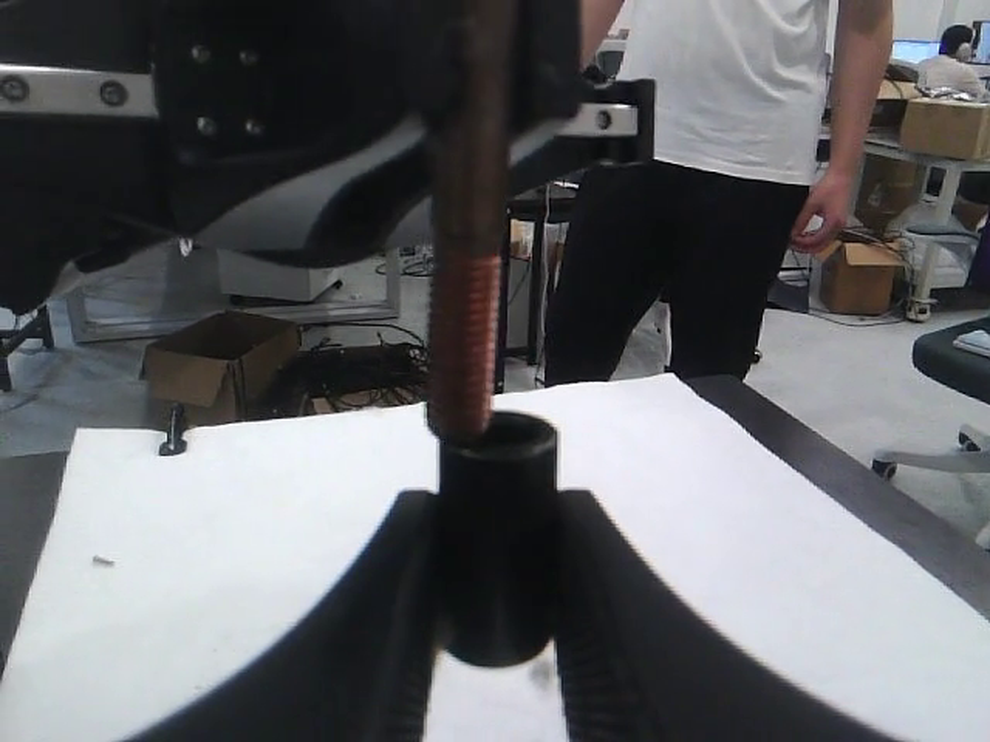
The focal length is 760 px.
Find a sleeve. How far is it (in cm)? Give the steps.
Position in the image: (495, 534)
Edges: (490, 667), (504, 411)
Span in pixels = sqrt((504 - 490)^2 + (667 - 411)^2) = 256 px
Actual span: about 3.6 cm
Distance from the camera = focal length * actual span / span in pixels = 760 * 3.6 / 256 = 10.7 cm
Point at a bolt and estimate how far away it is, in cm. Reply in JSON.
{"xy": [467, 296], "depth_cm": 10.0}
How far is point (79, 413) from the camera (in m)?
2.189
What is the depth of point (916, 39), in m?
5.023
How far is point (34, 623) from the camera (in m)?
0.473
